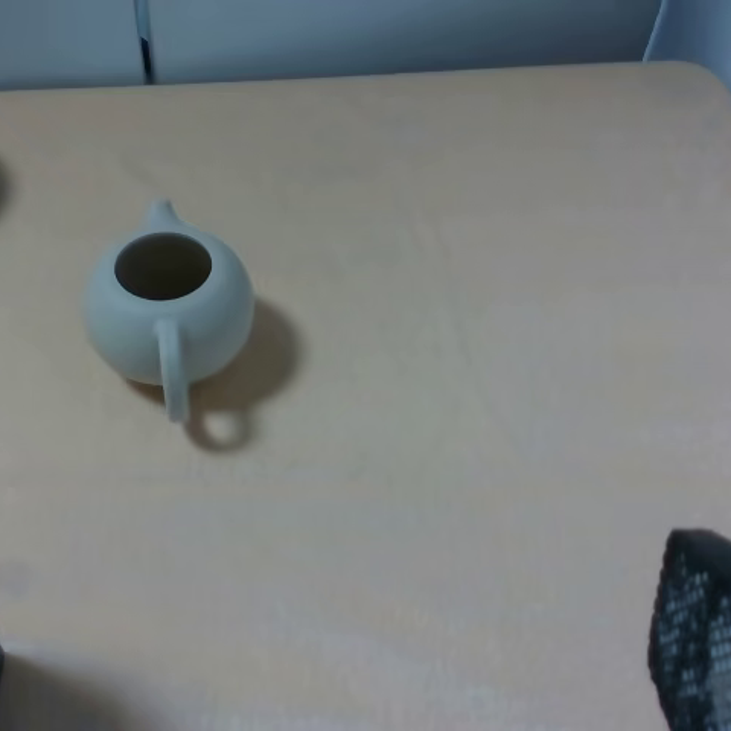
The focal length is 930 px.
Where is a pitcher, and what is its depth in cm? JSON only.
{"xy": [169, 303], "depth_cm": 43.6}
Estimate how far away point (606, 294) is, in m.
0.523
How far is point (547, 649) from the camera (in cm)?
39.0
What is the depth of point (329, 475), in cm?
44.5
